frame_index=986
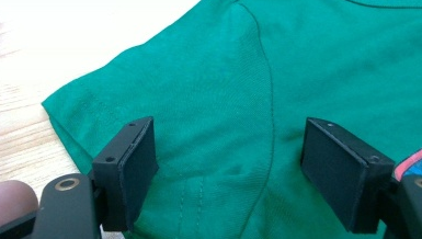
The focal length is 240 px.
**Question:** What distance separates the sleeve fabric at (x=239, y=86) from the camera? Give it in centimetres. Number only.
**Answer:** 11.3

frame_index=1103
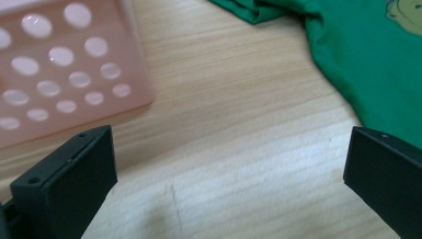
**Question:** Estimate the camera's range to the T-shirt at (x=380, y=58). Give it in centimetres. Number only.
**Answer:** 15.9

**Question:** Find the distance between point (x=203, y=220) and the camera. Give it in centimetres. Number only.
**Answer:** 11.3

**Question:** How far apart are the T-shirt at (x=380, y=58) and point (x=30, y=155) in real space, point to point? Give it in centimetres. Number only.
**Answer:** 23.0

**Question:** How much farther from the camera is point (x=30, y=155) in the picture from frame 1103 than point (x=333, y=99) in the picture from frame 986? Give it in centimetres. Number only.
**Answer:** 3.0

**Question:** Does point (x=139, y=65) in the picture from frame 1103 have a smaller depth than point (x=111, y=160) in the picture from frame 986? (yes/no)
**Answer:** No

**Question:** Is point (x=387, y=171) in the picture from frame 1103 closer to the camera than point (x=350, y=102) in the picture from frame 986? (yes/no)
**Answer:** Yes

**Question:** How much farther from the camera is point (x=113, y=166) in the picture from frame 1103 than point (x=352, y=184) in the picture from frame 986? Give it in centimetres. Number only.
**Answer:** 2.3

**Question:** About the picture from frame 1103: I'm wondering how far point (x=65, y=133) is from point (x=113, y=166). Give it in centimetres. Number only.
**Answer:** 7.8

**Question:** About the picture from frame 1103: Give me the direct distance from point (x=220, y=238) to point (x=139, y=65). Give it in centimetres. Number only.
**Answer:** 9.3

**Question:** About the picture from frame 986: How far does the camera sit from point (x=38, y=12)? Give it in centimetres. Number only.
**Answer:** 16.2

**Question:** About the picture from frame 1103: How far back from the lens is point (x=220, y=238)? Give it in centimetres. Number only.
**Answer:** 10.9

